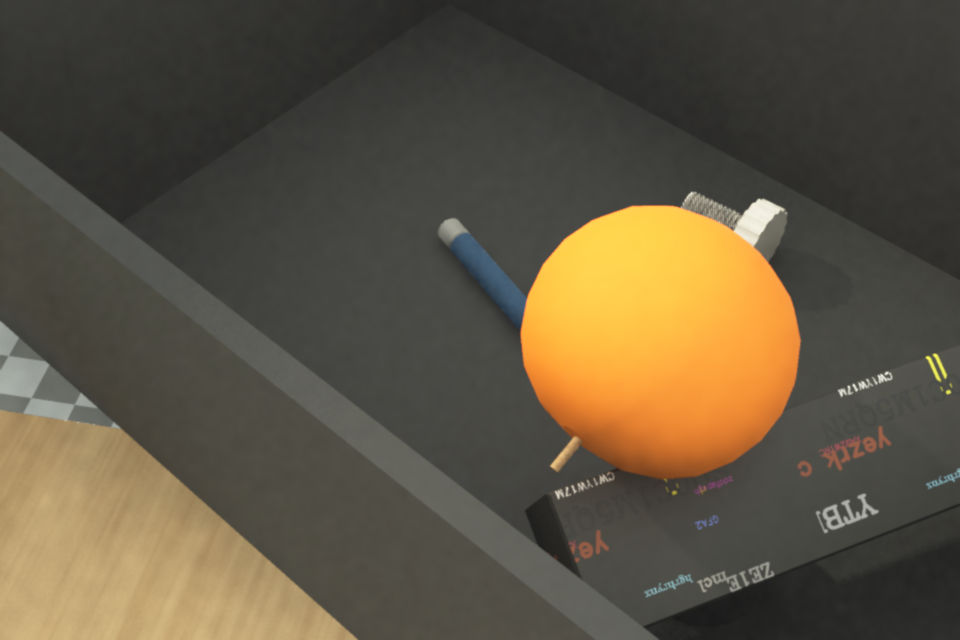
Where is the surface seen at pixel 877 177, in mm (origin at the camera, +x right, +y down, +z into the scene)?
(148, -53, 487)

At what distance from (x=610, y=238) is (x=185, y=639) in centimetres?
19.3

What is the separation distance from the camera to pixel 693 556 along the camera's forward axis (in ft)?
1.14

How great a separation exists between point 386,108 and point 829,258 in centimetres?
19.8

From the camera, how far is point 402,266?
1.650 ft

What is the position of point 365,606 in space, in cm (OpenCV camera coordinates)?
(-3.3, 8.3, 37.8)

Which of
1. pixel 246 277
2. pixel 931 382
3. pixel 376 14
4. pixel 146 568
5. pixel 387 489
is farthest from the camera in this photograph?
pixel 376 14

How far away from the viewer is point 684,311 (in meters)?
0.30

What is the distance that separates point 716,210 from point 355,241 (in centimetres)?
14.0

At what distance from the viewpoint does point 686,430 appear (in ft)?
1.02

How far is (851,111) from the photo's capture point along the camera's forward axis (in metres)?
0.48

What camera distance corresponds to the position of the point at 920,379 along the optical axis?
1.215 feet

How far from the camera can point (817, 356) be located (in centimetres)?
46.7

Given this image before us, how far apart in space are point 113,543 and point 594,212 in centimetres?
22.1

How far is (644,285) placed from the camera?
1.011ft

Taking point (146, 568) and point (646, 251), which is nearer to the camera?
point (646, 251)

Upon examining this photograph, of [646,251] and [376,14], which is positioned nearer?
[646,251]

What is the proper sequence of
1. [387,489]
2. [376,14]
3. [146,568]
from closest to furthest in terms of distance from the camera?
1. [387,489]
2. [146,568]
3. [376,14]

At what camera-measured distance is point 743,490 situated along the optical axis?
355 mm

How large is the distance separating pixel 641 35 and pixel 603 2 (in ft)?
0.07

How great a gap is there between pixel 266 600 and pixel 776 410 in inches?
7.14

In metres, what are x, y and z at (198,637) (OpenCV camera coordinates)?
(-0.088, 0.099, 0.408)

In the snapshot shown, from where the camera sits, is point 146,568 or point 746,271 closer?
point 746,271
